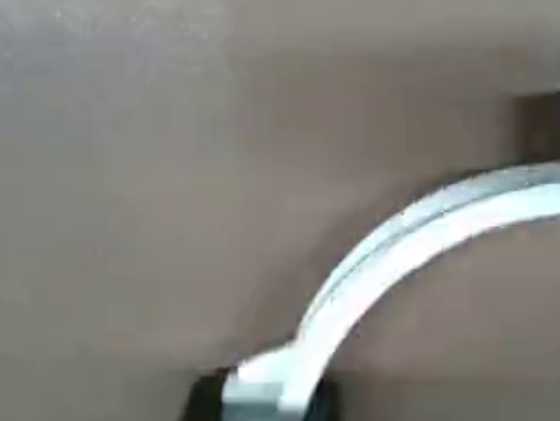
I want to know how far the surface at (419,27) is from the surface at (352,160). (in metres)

0.031 metres

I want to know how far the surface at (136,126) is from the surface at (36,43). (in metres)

0.028 metres

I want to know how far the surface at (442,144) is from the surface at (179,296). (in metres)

0.068 metres

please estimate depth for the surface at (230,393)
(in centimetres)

14.7 centimetres

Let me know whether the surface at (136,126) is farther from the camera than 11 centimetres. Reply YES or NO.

YES

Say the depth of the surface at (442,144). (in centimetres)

14.3 centimetres

